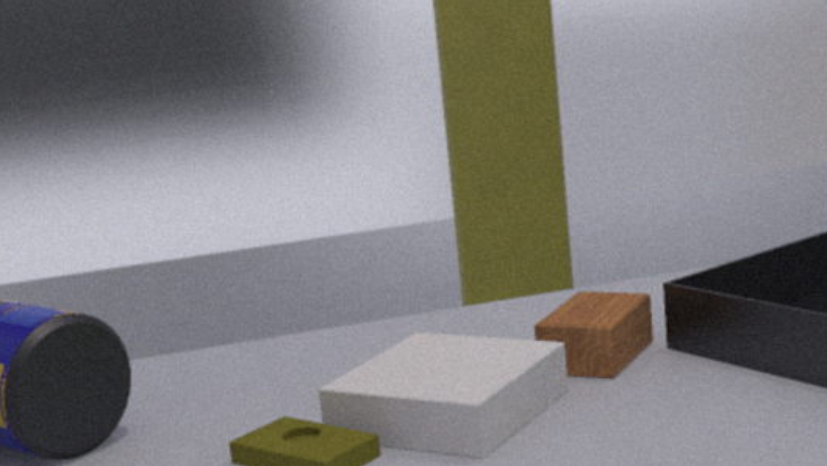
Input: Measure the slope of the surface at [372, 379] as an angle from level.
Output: 0 deg
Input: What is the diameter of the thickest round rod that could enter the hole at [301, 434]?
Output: 2 cm
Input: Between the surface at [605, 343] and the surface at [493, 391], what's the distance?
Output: 10 cm
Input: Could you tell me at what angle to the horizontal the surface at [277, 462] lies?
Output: 89 deg
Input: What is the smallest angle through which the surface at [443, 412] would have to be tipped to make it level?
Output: 90 deg
